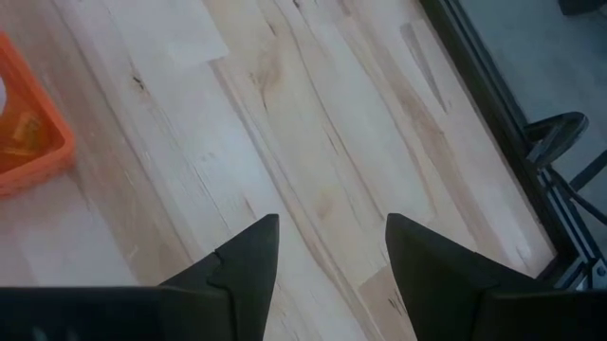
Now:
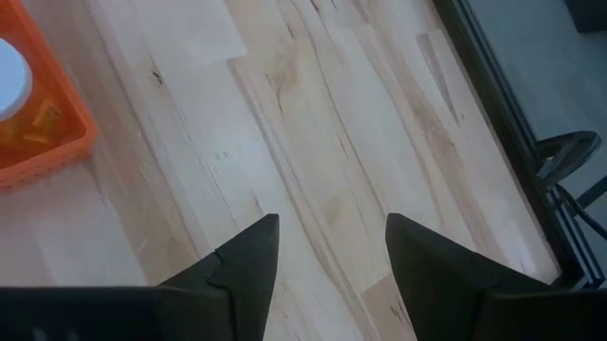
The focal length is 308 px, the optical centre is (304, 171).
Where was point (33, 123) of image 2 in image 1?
[13, 137]
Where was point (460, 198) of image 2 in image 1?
[452, 186]
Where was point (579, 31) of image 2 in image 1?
[564, 14]
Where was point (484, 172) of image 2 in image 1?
[474, 159]
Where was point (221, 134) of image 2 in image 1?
[207, 136]
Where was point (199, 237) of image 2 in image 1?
[191, 242]
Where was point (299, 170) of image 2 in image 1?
[288, 168]
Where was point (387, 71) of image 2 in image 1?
[372, 63]
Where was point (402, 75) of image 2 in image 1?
[387, 66]
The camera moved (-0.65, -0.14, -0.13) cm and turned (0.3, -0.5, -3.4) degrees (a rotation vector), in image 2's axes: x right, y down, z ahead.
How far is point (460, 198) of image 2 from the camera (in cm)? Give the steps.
In image 1: (452, 186)
Lens distortion: small
With the camera's turn undone = (452, 186) rotated by (-0.3, 0.5, 3.4) degrees = (454, 197)
Disparity in x = 454 - 460 = -6 px, too small to triangulate
Estimated depth: about 30.0 cm
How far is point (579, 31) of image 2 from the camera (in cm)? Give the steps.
In image 1: (564, 14)
Lens distortion: small
With the camera's turn undone = (564, 14) rotated by (-0.3, 0.5, 3.4) degrees = (577, 31)
Disparity in x = 577 - 579 = -2 px, too small to triangulate
Estimated depth: about 194.4 cm
